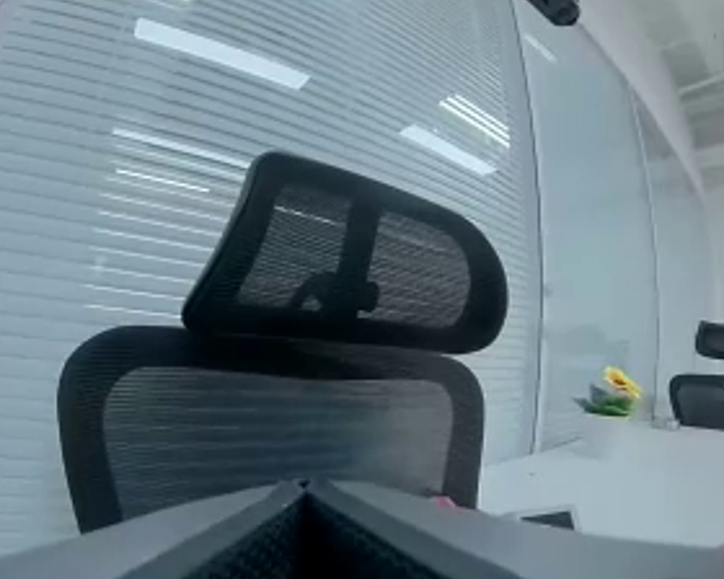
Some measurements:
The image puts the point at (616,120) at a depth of 1420 millimetres.
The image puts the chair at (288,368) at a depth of 411 millimetres.
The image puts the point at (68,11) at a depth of 335 millimetres.
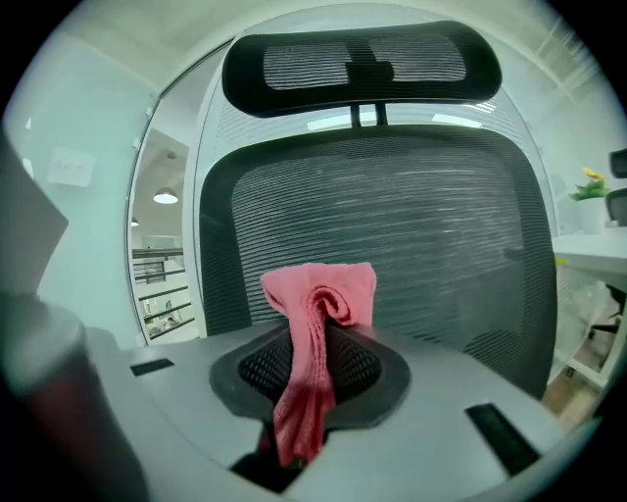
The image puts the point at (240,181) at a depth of 204 millimetres.
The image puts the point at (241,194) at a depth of 200 millimetres.
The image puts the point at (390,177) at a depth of 161 millimetres.
